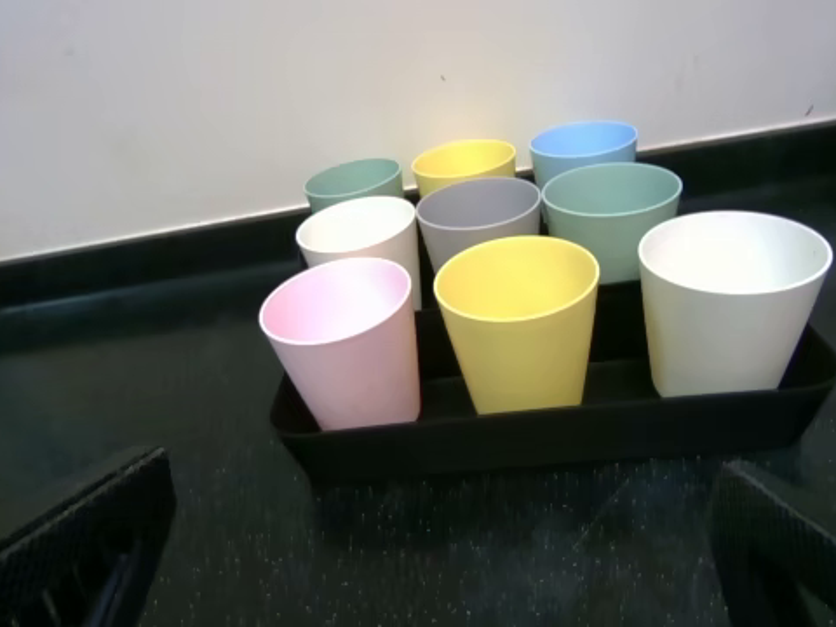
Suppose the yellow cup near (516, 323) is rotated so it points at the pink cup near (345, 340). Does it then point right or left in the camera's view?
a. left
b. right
a
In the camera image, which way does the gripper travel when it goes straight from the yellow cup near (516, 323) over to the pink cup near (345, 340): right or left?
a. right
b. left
b
